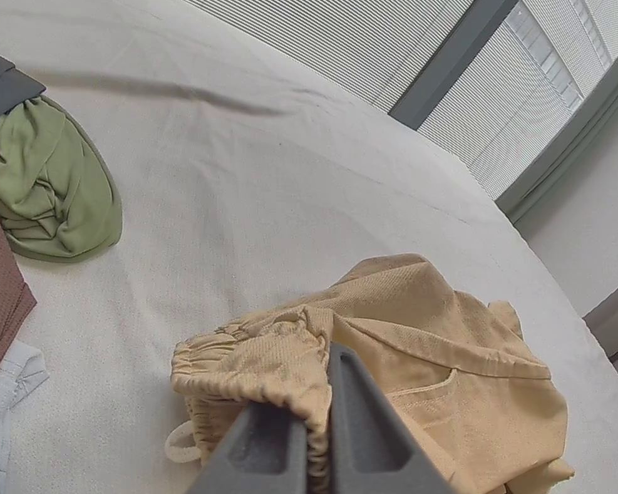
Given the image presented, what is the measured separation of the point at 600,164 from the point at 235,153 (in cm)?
212.3

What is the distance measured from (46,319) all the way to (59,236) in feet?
0.183

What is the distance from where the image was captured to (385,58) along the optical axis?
1197mm

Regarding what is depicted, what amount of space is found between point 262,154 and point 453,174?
940 mm

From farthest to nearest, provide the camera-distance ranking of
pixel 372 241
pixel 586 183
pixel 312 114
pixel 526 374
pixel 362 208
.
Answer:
pixel 586 183
pixel 312 114
pixel 362 208
pixel 372 241
pixel 526 374

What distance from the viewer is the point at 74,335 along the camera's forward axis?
17.3 cm

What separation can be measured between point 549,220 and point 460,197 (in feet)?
4.148

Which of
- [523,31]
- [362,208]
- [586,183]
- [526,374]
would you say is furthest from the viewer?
[586,183]

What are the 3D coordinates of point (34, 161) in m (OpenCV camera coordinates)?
(-0.194, -0.051, 0.181)

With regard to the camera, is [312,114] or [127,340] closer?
[127,340]

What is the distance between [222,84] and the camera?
0.506 meters

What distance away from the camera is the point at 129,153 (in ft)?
0.944

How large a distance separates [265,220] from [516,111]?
1.731m

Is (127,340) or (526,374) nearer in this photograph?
(127,340)

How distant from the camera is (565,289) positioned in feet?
5.303

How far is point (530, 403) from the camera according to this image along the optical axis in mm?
238

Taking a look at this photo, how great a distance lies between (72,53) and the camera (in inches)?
12.11

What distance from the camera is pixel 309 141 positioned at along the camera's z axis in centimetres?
55.7

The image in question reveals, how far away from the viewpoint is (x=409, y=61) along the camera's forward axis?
4.048ft

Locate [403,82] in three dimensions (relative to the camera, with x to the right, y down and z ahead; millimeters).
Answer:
(436, -735, 1311)

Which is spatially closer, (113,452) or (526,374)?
(113,452)

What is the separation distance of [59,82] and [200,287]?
27.7 cm

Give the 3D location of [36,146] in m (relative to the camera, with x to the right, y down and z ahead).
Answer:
(-0.199, -0.063, 0.185)
